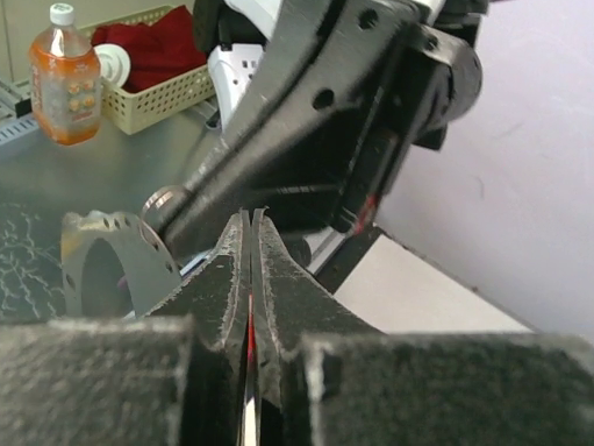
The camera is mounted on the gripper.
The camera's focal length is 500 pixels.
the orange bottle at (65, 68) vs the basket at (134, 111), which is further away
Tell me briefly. Looks like the basket.
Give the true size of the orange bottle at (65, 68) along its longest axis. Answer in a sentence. My estimate is 7.9 inches.
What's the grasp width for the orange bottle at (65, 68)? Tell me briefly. The orange bottle at (65, 68): about 3.6 inches.
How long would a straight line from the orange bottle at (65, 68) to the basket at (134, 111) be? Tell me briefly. About 5.2 inches.
